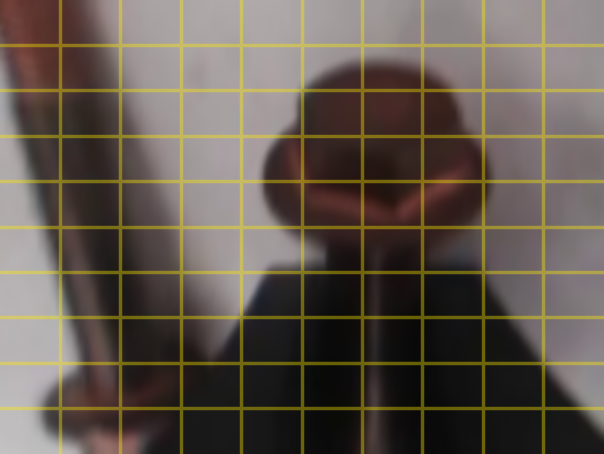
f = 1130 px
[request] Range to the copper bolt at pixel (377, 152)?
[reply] 3.7 in
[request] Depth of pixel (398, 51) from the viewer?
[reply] 4.4 in
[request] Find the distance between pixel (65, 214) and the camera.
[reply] 5.1 in
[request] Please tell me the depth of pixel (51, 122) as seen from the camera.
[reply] 4.9 in
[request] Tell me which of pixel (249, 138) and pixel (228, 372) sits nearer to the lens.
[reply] pixel (228, 372)
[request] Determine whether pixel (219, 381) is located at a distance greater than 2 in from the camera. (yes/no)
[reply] yes
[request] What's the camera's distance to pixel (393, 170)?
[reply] 3.7 in
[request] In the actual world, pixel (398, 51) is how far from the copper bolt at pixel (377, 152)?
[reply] 0.9 in
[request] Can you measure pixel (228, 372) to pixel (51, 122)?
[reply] 1.7 in
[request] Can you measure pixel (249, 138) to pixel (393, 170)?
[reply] 1.4 in
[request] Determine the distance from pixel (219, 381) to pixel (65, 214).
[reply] 1.7 in
